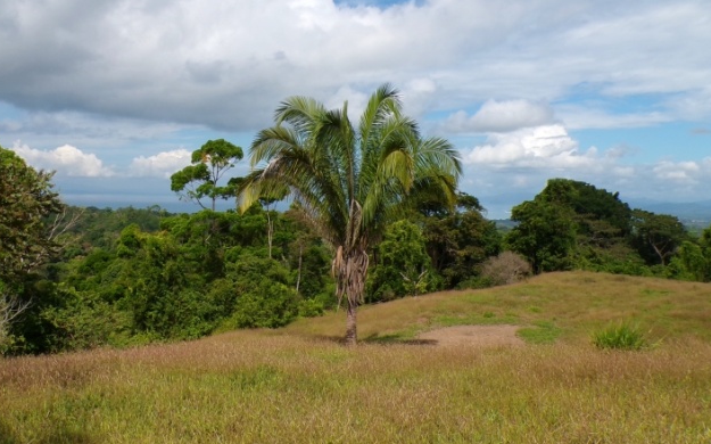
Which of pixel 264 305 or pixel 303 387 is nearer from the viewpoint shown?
pixel 303 387

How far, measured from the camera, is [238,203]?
44.2 ft

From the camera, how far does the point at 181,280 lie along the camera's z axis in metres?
24.3

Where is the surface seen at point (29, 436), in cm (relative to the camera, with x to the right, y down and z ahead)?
(-280, 183, 482)

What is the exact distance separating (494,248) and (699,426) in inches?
1653

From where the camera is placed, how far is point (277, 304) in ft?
82.5

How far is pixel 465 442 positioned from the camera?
180 inches

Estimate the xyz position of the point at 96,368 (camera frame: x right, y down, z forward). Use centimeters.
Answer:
(-352, 198, 763)

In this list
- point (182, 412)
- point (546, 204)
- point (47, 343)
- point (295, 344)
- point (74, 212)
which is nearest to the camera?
point (182, 412)

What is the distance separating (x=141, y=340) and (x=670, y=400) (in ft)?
62.9

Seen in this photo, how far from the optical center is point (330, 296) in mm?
42798

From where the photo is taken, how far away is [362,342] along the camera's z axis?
1536 cm

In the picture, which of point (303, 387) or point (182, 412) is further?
point (303, 387)

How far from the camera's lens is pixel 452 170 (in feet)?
43.8

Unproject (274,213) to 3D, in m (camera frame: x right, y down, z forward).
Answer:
(-5.92, -0.64, 40.91)

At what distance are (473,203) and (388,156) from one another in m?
36.3

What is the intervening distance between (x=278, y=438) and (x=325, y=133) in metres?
9.56

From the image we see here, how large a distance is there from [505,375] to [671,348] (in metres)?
4.15

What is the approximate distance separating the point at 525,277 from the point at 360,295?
30.9 metres

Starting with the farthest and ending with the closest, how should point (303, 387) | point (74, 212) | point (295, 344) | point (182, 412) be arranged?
1. point (74, 212)
2. point (295, 344)
3. point (303, 387)
4. point (182, 412)

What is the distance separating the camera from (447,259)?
47.6 m

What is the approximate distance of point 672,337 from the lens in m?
16.1

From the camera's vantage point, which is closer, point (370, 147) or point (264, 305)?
point (370, 147)
